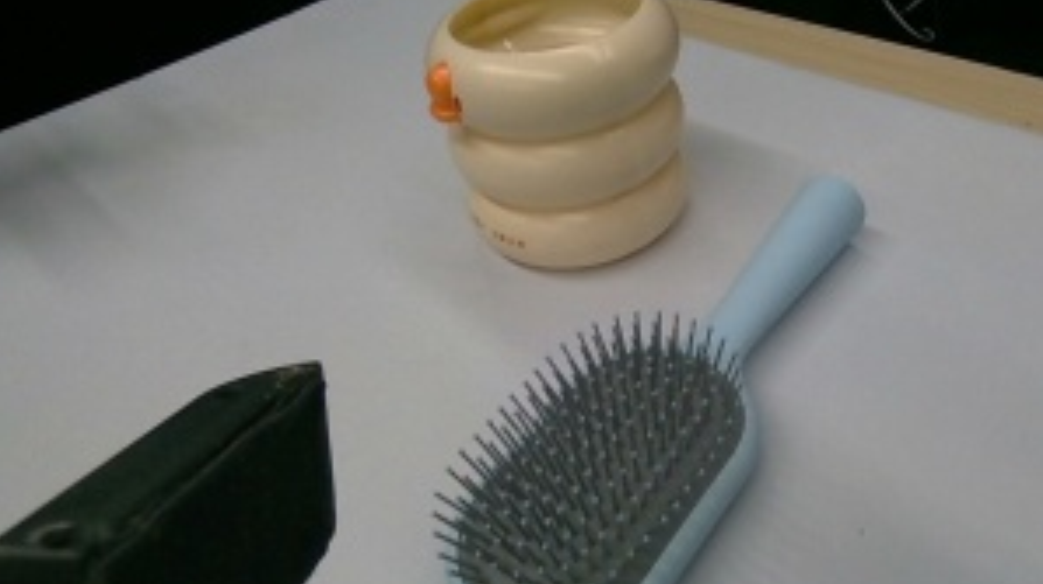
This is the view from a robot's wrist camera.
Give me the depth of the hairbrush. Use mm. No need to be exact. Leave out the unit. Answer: 236
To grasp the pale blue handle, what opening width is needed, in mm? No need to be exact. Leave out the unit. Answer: 26
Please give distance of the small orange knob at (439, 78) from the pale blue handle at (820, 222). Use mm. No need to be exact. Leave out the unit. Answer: 159
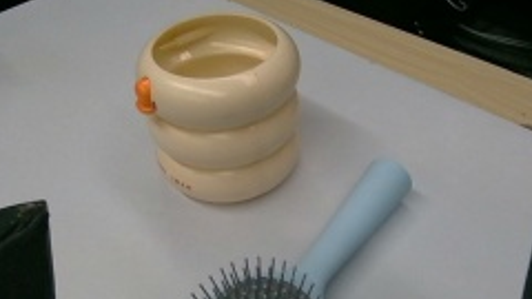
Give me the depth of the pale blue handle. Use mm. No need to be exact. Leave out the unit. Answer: 306
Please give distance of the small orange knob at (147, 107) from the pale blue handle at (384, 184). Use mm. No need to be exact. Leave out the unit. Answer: 155
